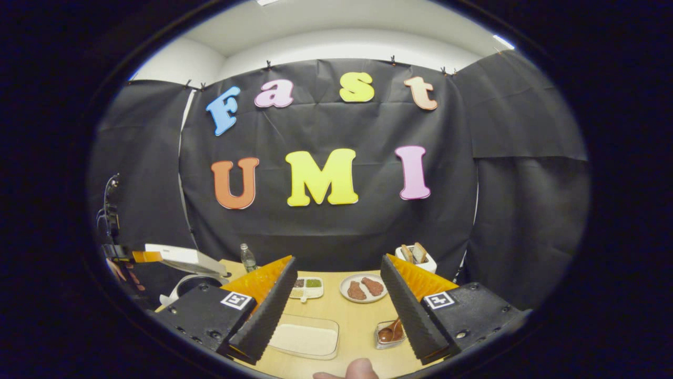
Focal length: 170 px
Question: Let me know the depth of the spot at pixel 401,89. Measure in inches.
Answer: 32

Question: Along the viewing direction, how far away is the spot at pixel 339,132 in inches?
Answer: 32

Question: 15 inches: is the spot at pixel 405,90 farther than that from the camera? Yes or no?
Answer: yes

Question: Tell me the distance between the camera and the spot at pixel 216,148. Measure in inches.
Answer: 29

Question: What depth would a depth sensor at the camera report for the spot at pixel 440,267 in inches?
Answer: 32

